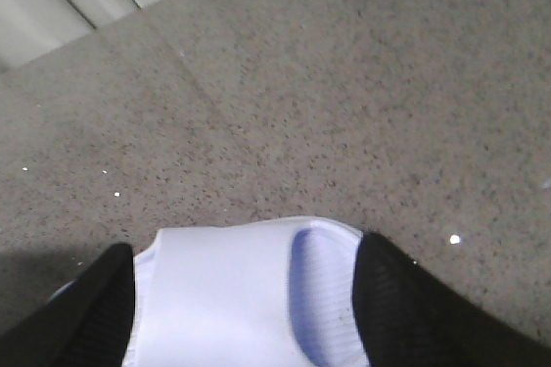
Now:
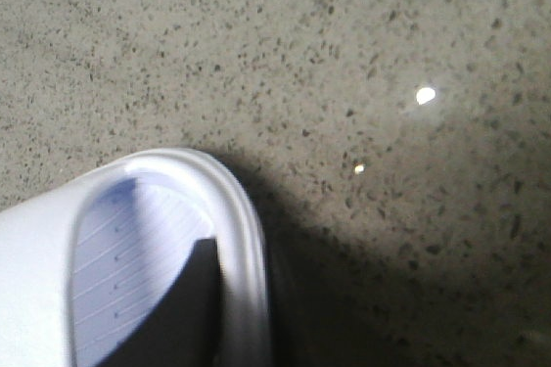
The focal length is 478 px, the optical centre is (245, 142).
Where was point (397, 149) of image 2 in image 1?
[435, 259]
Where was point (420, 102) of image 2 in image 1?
[451, 242]
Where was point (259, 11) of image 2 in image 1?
[377, 166]
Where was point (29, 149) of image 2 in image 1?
[203, 190]
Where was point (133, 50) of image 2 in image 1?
[291, 157]
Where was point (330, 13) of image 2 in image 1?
[416, 183]
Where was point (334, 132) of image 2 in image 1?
[405, 241]
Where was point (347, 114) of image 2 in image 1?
[414, 235]
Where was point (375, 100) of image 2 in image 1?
[430, 233]
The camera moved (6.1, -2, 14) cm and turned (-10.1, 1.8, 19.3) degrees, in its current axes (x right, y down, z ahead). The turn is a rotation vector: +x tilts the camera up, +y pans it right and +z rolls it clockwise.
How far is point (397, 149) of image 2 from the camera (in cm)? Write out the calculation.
In image 1: (435, 259)
Lens distortion: small
Corrected for the turn = (435, 259) rotated by (10.1, -1.8, -19.3) degrees = (429, 109)
Parallax in y = 109 - 149 = -40 px
Pixels from centre = 109 - 142 = -33 px
Depth = (focal length · move down - pixels from centre · move ahead) / parallax = (478 · (-2) - (-33) · 14) / (-40) = (-956 - (-462)) / (-40) = -494 / (-40) = 12.3 cm
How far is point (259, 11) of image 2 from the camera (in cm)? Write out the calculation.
In image 1: (377, 166)
Lens distortion: small
Corrected for the turn = (377, 166) rotated by (10.1, -1.8, -19.3) degrees = (349, 40)
Parallax in x = 349 - 259 = 90 px
Pixels from centre = 349 - 245 = 104 px
Depth = (focal length · move right - pixels from centre · move ahead) / parallax = (478 · 6.1 - 104 · 14) / 90 = (2915.8 - 1456) / 90 = 1459.8 / 90 = 16.2 cm
